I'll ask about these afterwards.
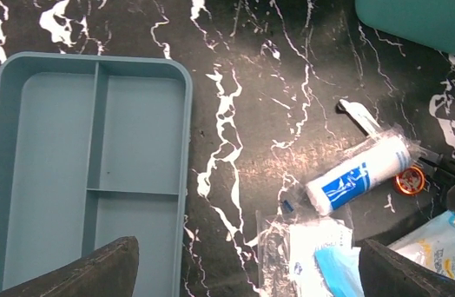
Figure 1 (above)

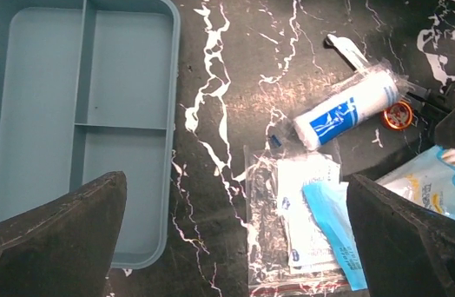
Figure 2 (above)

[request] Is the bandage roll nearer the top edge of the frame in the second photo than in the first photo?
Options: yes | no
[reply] yes
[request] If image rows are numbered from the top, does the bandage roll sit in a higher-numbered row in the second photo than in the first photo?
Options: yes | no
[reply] no
